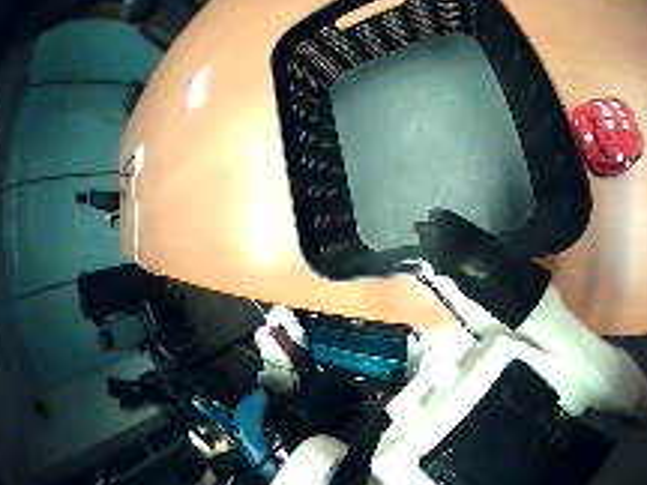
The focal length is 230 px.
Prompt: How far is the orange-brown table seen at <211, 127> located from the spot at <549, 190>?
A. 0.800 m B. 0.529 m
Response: A

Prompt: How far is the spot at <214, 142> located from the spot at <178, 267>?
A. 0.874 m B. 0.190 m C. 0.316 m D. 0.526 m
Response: D

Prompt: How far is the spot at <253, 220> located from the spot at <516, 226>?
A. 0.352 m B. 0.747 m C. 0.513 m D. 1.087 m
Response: C

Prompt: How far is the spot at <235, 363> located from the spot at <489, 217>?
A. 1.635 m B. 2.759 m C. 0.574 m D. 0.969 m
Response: B

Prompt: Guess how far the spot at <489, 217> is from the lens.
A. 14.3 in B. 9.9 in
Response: B

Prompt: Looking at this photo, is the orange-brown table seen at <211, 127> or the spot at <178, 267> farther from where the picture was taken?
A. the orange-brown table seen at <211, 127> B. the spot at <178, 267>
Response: B

